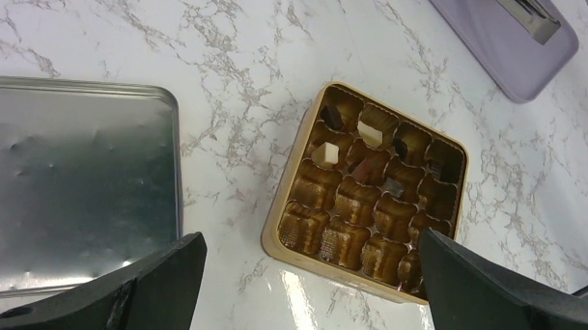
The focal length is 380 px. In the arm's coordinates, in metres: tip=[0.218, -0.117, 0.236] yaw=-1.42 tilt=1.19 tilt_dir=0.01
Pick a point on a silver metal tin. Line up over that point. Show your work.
Silver metal tin: at (77, 182)
Going straight down, the gripper lands at: (233, 279)
Gap right in the image ≈ -0.142 m
Gap up in the image ≈ 0.079 m
Image right, in the arm's axes = (cos(yaw), sin(yaw)) = (cos(-1.42), sin(-1.42)) = (0.150, -0.989)
Image up, in the arm's axes = (-sin(yaw), cos(yaw)) = (0.989, 0.150)
Move = gap right × image right + gap up × image up = -0.142 × (0.150, -0.989) + 0.079 × (0.989, 0.150) = (0.057, 0.152) m
New position = tip + move = (0.218, -0.117) + (0.057, 0.152) = (0.275, 0.035) m
Length of the move = √(0.057² + 0.152²) = 0.162 m
Lined up before the move (within 0.02 m)? 0.162 ≥ 0.02, so no
